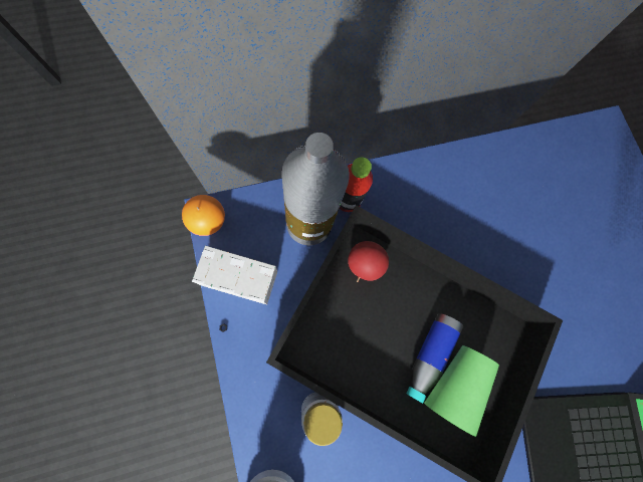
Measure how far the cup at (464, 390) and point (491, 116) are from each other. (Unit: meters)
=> roughly 0.836 m
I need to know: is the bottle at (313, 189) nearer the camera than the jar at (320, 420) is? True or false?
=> true
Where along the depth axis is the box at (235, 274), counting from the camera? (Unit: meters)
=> roughly 0.595 m
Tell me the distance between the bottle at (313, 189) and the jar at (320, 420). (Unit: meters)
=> roughly 0.339 m
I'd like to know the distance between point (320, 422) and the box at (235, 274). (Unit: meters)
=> roughly 0.261 m
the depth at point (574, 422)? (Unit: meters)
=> roughly 0.634 m
